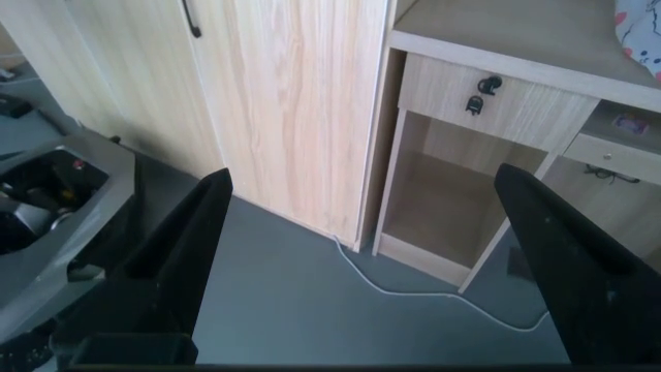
- What's the actual width across the locked drawer at (x=533, y=114)?
A: 28.7 centimeters
B: 9.7 centimeters
C: 49.4 centimeters
D: 16.7 centimeters
- B
- Check the length of the locked drawer at (x=533, y=114).
A: 42.5 centimeters
B: 27.6 centimeters
C: 17.9 centimeters
D: 65.3 centimeters
- B
